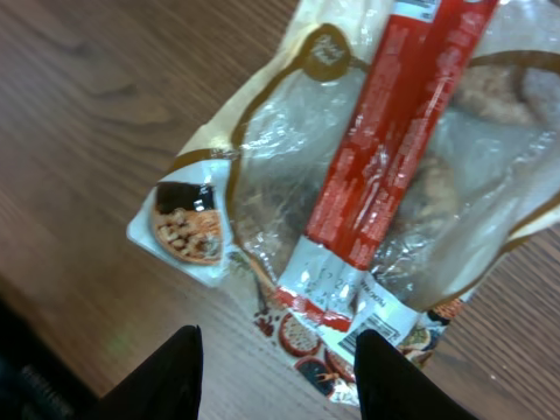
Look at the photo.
pixel 359,85 observed depth	14.2 centimeters
pixel 138,55 camera depth	19.6 centimeters
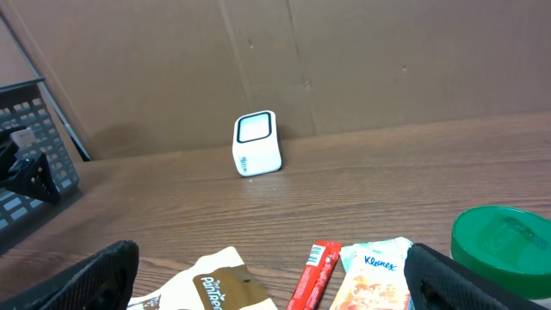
pixel 411,235 observed depth	31.7 centimeters
pixel 135,195 camera depth	61.2 centimeters
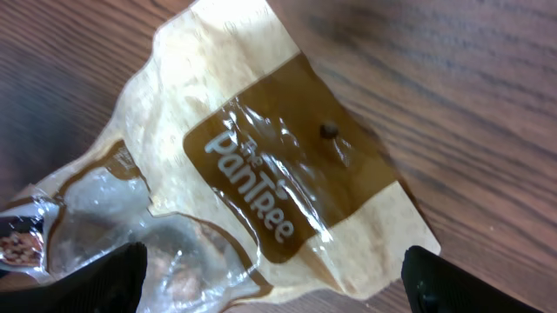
pixel 192,174 observed depth	12.4 centimeters
pixel 72,81 camera depth	15.9 centimeters
